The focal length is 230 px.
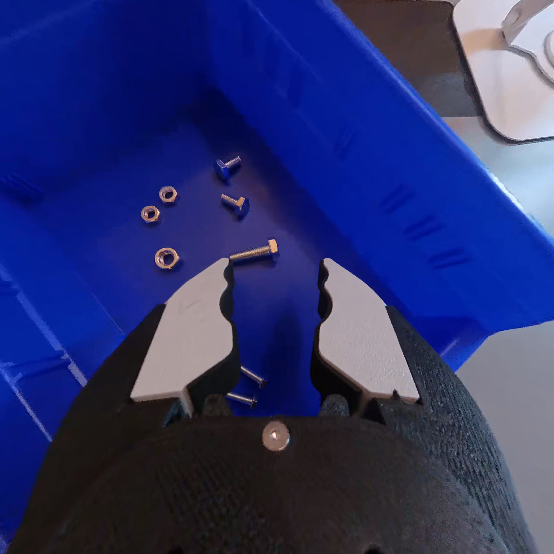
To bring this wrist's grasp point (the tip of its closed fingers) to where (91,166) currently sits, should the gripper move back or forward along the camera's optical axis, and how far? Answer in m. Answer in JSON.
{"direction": "forward", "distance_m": 0.042}

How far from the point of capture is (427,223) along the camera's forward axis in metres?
0.132

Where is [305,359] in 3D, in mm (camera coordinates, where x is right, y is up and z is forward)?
(22, -63, 179)

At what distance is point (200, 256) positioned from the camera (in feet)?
0.603

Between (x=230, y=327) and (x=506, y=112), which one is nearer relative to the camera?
(x=230, y=327)

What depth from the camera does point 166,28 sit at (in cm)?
15.2

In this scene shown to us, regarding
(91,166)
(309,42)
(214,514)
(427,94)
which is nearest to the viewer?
(214,514)

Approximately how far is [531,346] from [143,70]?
0.375 meters

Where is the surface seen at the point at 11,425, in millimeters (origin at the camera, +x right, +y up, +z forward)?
(-98, -54, 85)

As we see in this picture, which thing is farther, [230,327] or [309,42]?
[309,42]

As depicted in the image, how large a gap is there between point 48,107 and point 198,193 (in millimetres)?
98

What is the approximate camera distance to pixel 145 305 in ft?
0.574

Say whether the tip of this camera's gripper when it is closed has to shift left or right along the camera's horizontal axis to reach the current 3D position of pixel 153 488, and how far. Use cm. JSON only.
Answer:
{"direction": "left", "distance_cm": 2.2}

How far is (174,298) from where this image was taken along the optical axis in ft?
0.313

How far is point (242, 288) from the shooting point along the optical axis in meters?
0.183

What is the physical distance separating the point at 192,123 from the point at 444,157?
19.1 centimetres

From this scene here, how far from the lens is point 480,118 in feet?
0.754

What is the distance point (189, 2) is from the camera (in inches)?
5.87

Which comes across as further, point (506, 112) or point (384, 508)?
point (506, 112)

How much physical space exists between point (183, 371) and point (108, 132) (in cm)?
20.4

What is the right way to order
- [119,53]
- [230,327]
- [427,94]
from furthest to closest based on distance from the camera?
[427,94], [119,53], [230,327]

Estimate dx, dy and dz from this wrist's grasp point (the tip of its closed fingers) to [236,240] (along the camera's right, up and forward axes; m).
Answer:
(-0.033, 0.021, 0.044)

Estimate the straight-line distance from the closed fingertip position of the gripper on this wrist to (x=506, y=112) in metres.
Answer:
0.286

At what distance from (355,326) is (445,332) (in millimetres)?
110

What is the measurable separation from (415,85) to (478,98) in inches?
2.62

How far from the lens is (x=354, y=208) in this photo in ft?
0.554

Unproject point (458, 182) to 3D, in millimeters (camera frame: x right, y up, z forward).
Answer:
(84, 44, 108)
